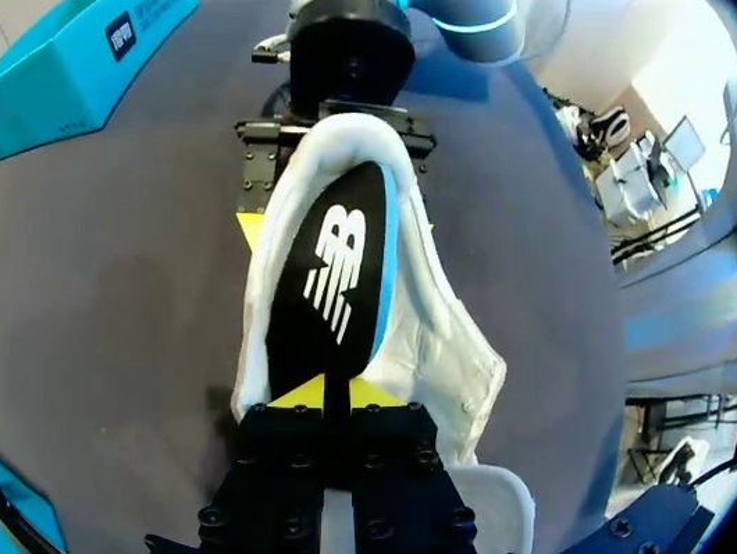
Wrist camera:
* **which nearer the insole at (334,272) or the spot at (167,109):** The insole at (334,272)
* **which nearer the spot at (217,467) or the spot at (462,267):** The spot at (217,467)
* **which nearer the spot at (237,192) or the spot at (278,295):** The spot at (278,295)
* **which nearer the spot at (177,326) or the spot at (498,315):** The spot at (177,326)
